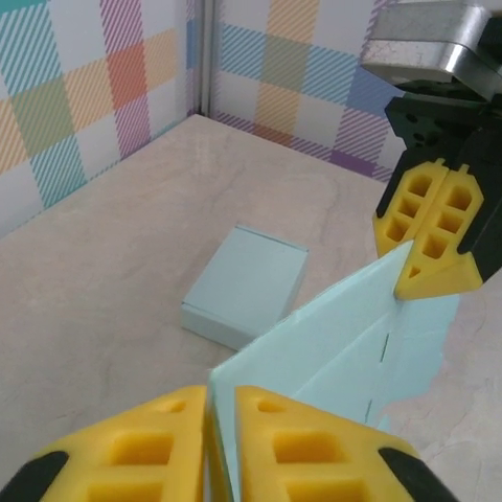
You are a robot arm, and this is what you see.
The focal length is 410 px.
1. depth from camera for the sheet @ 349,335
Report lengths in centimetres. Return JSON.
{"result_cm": 16.6}
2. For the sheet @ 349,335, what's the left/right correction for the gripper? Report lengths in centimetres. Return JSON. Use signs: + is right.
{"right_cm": 5.3}
